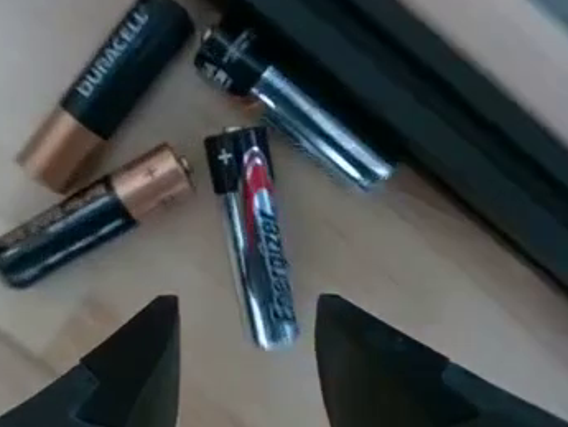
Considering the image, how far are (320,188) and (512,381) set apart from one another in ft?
0.223

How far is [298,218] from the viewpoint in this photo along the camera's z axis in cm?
12.9

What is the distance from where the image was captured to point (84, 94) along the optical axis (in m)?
0.112

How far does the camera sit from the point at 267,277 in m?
0.119

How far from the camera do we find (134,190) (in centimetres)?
11.5

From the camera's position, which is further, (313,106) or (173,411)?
(313,106)

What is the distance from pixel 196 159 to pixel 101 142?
0.022 meters

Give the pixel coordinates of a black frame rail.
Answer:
(435, 61)

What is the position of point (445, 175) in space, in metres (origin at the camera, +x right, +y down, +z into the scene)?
(0.033, -0.008, 0.120)

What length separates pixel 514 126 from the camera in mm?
116

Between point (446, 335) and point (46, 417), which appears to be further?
point (446, 335)

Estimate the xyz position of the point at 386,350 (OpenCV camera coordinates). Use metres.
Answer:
(0.015, 0.020, 0.081)

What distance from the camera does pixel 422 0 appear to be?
0.126 m

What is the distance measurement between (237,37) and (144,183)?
37 mm

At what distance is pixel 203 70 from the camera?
0.383ft

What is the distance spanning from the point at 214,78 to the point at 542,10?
7.4cm

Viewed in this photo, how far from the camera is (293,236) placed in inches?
5.10

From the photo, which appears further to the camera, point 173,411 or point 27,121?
point 27,121
